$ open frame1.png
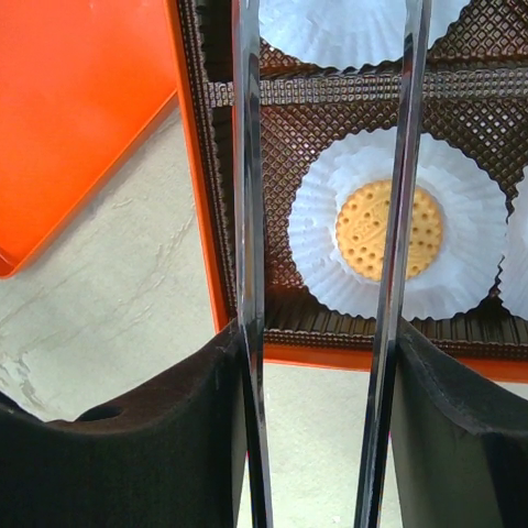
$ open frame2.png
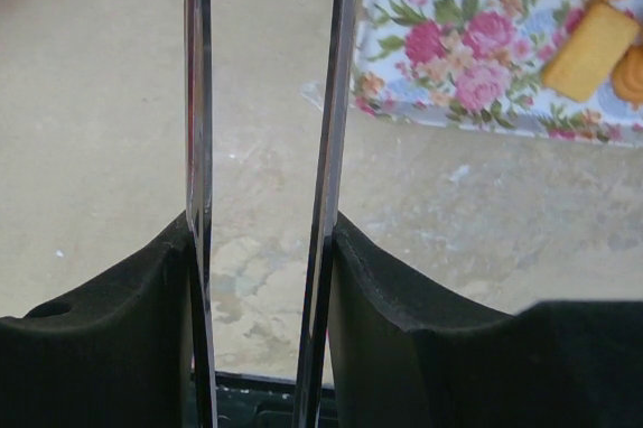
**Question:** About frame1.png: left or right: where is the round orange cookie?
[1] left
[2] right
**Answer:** 2

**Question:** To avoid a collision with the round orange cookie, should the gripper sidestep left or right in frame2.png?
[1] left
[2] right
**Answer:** 1

